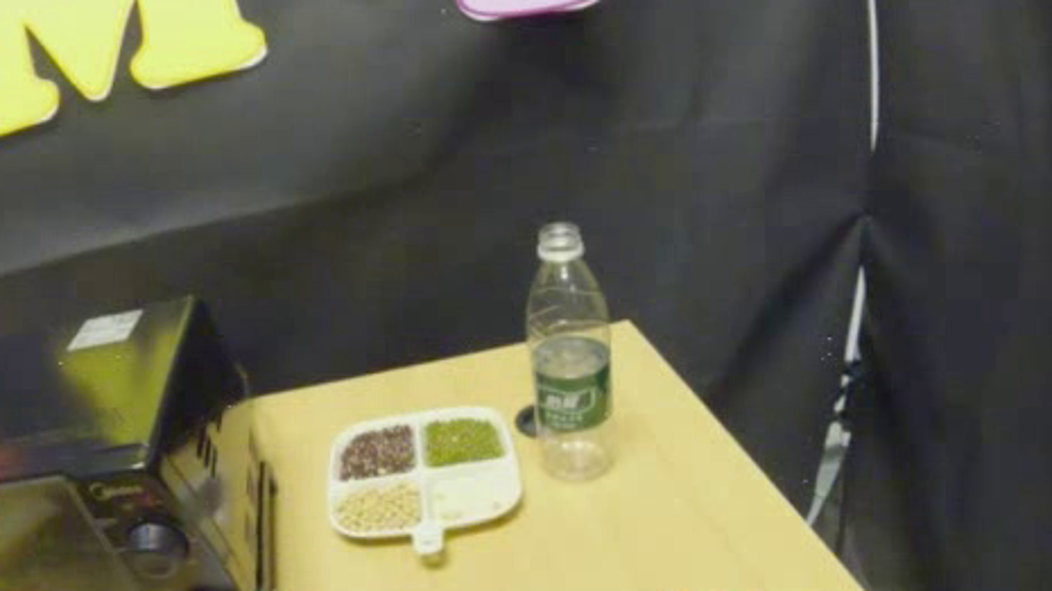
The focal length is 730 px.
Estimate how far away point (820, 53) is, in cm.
70.6
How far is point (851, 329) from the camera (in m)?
0.886
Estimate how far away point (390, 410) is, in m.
0.693
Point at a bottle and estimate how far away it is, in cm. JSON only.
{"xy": [564, 290], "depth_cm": 49.5}
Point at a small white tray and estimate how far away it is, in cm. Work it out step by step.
Location: (464, 490)
Edges: (326, 498), (518, 470)
Apparent size = sqrt((518 - 326)^2 + (498 - 470)^2) = 194 px
Actual size ≈ 15.8 cm
Distance = focal length * actual size / apparent size = 730 * 15.8 / 194 = 59.5 cm
